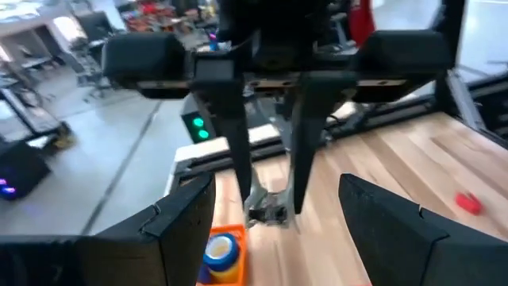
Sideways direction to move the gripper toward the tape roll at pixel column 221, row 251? left
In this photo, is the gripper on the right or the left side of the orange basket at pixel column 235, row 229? right
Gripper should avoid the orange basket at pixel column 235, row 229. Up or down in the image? up
